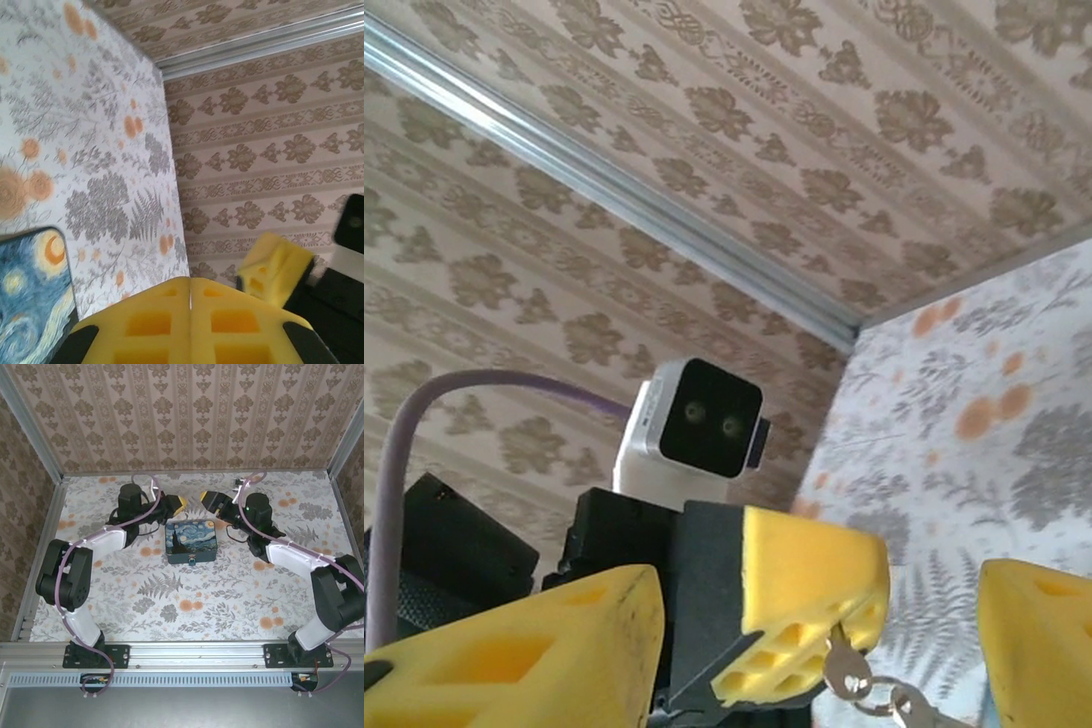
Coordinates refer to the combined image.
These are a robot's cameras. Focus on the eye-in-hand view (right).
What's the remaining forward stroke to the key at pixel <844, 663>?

Estimated 3.8 centimetres.

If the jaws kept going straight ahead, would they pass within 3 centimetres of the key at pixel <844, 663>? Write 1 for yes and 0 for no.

0

